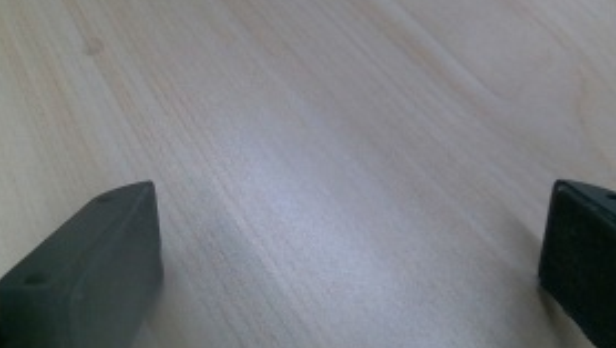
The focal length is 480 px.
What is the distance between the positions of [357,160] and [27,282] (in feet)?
0.25

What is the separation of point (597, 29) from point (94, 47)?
14.4 centimetres

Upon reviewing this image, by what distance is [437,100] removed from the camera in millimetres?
126

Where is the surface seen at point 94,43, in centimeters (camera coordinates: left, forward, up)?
(6.1, 13.8, 3.7)

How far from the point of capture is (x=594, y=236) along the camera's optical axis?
0.07 metres

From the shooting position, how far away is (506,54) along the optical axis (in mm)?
133

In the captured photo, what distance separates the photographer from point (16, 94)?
5.09 inches

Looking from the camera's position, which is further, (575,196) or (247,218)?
(247,218)

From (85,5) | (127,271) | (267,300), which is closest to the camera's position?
(127,271)

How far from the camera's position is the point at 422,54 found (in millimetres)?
134

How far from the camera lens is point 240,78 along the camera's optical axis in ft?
0.43

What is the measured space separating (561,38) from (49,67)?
0.14 meters

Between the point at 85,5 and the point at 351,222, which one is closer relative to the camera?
the point at 351,222

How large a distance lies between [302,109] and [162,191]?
40 millimetres

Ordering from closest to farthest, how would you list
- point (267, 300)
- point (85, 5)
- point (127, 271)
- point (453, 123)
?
point (127, 271), point (267, 300), point (453, 123), point (85, 5)

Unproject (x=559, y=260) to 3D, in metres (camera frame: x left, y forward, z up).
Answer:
(-0.044, 0.084, -0.015)

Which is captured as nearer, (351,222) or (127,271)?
(127,271)

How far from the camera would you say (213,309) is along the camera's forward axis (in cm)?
10.0

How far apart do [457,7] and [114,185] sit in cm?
10.8

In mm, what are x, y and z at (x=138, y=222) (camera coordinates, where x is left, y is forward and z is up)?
(29, 82, -8)

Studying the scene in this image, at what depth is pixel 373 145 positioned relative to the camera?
11.9 cm

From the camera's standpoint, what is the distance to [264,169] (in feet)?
0.38
